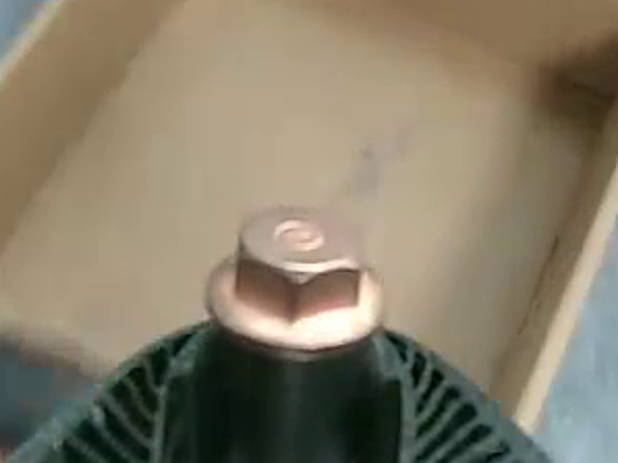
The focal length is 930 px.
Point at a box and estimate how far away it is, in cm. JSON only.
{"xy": [283, 32], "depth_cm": 30.7}
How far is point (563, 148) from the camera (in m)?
0.296
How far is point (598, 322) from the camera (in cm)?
27.4
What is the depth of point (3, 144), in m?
0.242
